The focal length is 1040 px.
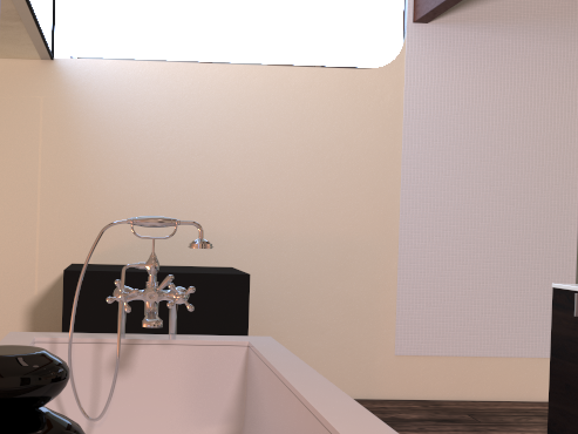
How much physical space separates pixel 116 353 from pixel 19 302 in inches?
117

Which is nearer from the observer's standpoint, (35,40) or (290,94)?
(35,40)

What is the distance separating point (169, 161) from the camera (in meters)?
5.92

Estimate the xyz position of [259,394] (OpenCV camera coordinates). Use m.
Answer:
(-0.08, 0.47, 2.74)

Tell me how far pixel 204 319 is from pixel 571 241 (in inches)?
99.9

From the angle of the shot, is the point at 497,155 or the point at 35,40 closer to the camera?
the point at 35,40

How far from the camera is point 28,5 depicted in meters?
4.37

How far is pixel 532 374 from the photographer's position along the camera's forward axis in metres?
6.26

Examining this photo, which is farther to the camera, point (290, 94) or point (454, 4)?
point (290, 94)

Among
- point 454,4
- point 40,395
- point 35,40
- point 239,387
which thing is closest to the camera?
point 40,395

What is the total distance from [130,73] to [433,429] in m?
2.57

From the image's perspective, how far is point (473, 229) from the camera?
619 cm

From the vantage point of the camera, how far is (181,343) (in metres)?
3.03

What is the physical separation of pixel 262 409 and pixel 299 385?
475 millimetres

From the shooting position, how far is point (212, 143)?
5961 millimetres

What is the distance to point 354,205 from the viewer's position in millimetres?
6086

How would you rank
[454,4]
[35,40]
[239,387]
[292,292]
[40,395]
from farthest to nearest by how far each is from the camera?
[292,292]
[454,4]
[35,40]
[239,387]
[40,395]

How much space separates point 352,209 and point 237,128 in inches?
32.1

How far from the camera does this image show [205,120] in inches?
234

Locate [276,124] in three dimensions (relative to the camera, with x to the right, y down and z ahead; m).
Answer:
(-0.08, -0.53, 6.02)

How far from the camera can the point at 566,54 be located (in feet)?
20.7

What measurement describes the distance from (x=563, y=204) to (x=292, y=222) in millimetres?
1608

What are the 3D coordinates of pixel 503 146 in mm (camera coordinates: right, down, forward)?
(1247, -412, 6230)
